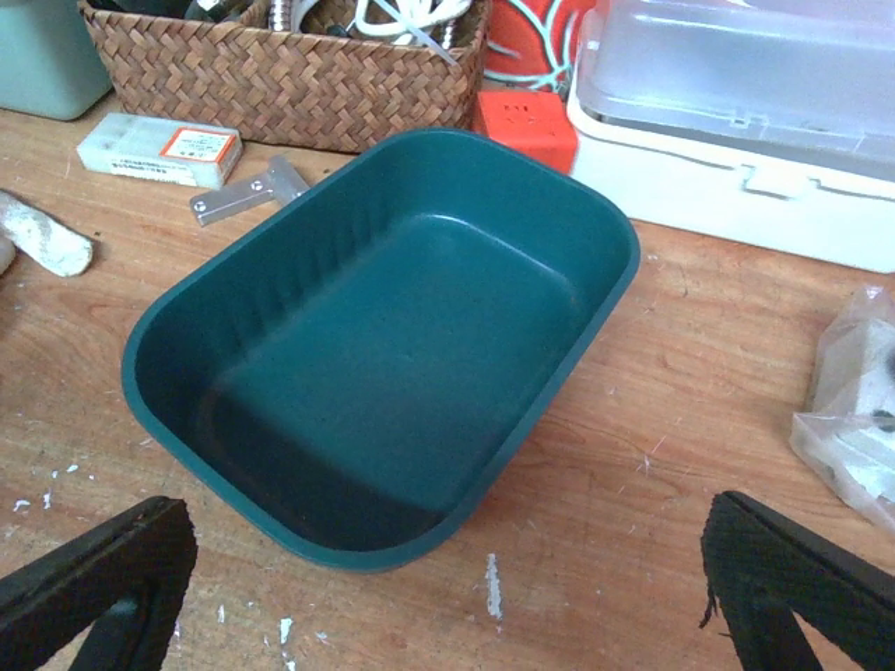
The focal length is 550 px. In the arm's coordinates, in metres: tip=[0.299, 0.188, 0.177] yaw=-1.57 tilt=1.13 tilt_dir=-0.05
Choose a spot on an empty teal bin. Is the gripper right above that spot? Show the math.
Empty teal bin: pixel (386, 350)
Spot straight below the gripper: (413, 653)
Offset right in the image ≈ -0.022 m
Offset up in the image ≈ 0.148 m
Image right, in the arm's axes = (cos(yaw), sin(yaw)) = (cos(-1.57), sin(-1.57)) = (0.001, -1.000)
Image up, in the arm's axes = (-sin(yaw), cos(yaw)) = (1.000, 0.001)
Move = offset right × image right + offset up × image up = -0.022 × (0.001, -1.000) + 0.148 × (1.000, 0.001) = (0.148, 0.022) m
Goal = tip + move = (0.299, 0.188) + (0.148, 0.022) = (0.447, 0.210) m
Length of the move = √(0.148² + 0.022²) = 0.150 m
Lined up (within 0.02 m)? 0.150 ≥ 0.02, so no
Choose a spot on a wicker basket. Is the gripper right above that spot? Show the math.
Wicker basket: pixel (280, 70)
Spot straight below the gripper: (413, 653)
Offset right in the image ≈ -0.104 m
Offset up in the image ≈ 0.320 m
Image right, in the arm's axes = (cos(yaw), sin(yaw)) = (cos(-1.57), sin(-1.57)) = (0.001, -1.000)
Image up, in the arm's axes = (-sin(yaw), cos(yaw)) = (1.000, 0.001)
Move = offset right × image right + offset up × image up = -0.104 × (0.001, -1.000) + 0.320 × (1.000, 0.001) = (0.320, 0.104) m
Goal = tip + move = (0.299, 0.188) + (0.320, 0.104) = (0.619, 0.292) m
Length of the move = √(0.320² + 0.104²) = 0.336 m
Lined up (within 0.02 m)? 0.336 ≥ 0.02, so no
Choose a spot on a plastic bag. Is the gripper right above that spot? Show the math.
Plastic bag: pixel (853, 420)
Spot straight below the gripper: (413, 653)
Offset right in the image ≈ 0.210 m
Offset up in the image ≈ 0.097 m
Image right, in the arm's axes = (cos(yaw), sin(yaw)) = (cos(-1.57), sin(-1.57)) = (0.001, -1.000)
Image up, in the arm's axes = (-sin(yaw), cos(yaw)) = (1.000, 0.001)
Move = offset right × image right + offset up × image up = 0.210 × (0.001, -1.000) + 0.097 × (1.000, 0.001) = (0.097, -0.210) m
Goal = tip + move = (0.299, 0.188) + (0.097, -0.210) = (0.396, -0.022) m
Length of the move = √(0.097² + (-0.210)²) = 0.231 m
Lined up (within 0.02 m)? 0.231 ≥ 0.02, so no
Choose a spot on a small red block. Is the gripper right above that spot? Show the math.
Small red block: pixel (520, 126)
Spot straight below the gripper: (413, 653)
Offset right in the image ≈ 0.054 m
Offset up in the image ≈ 0.288 m
Image right, in the arm's axes = (cos(yaw), sin(yaw)) = (cos(-1.57), sin(-1.57)) = (0.001, -1.000)
Image up, in the arm's axes = (-sin(yaw), cos(yaw)) = (1.000, 0.001)
Move = offset right × image right + offset up × image up = 0.054 × (0.001, -1.000) + 0.288 × (1.000, 0.001) = (0.288, -0.054) m
Goal = tip + move = (0.299, 0.188) + (0.288, -0.054) = (0.587, 0.134) m
Length of the move = √(0.288² + (-0.054)²) = 0.293 m
Lined up (within 0.02 m)? 0.293 ≥ 0.02, so no
